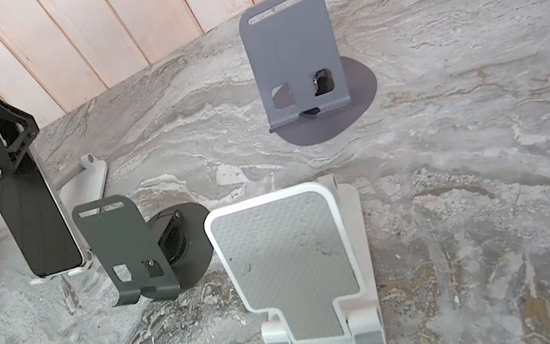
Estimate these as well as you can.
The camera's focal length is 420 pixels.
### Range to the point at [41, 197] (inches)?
about 13.3 inches

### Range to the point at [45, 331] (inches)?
about 13.6 inches

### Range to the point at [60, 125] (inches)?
about 21.6 inches

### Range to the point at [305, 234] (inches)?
about 8.4 inches

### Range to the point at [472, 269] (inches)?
about 10.2 inches

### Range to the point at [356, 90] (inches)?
about 14.3 inches

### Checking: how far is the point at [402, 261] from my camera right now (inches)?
about 10.8 inches

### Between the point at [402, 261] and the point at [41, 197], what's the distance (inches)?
about 11.3 inches

